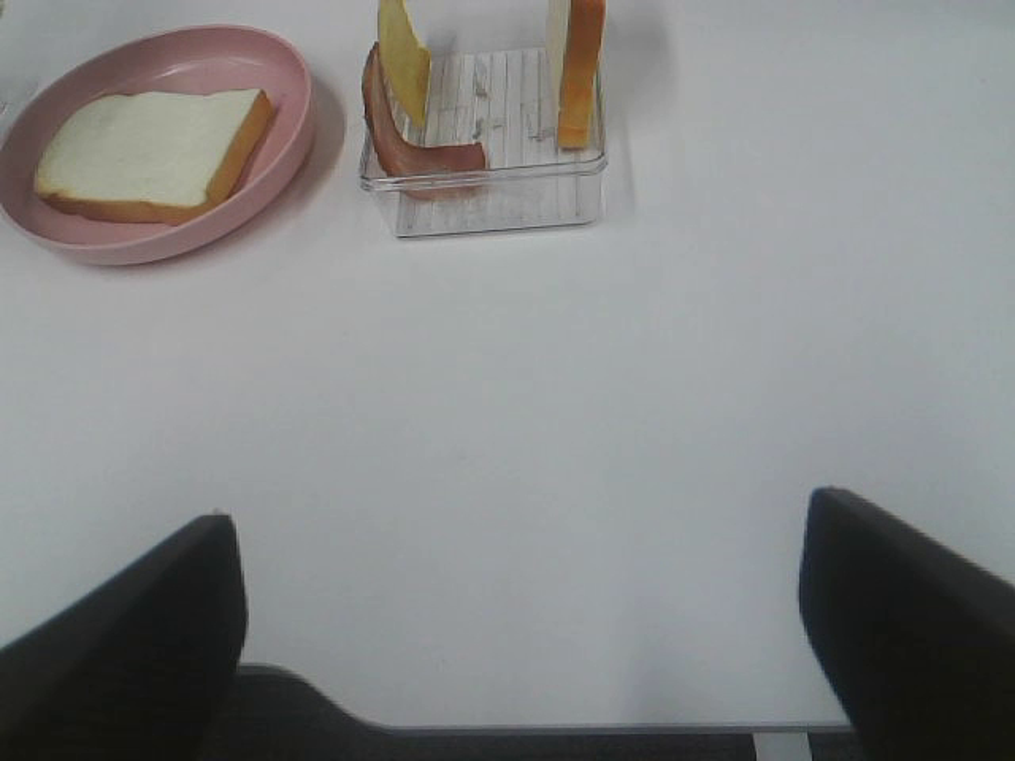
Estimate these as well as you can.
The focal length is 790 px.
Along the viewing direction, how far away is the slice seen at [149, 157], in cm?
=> 48.4
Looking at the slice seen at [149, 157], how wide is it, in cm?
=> 13.2
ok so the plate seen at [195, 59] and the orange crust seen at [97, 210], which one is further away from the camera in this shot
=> plate
